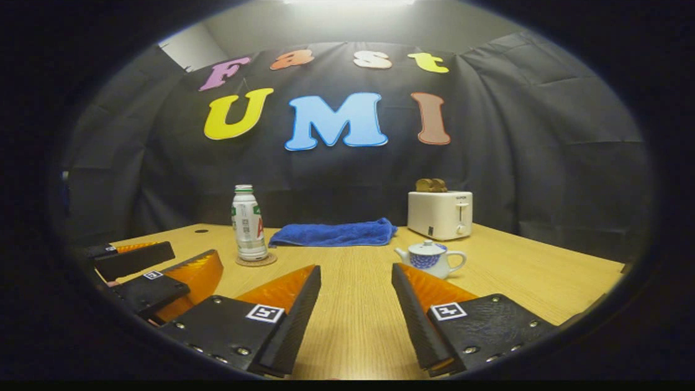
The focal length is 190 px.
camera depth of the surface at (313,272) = 13cm
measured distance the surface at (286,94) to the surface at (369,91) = 34cm
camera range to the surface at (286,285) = 10cm
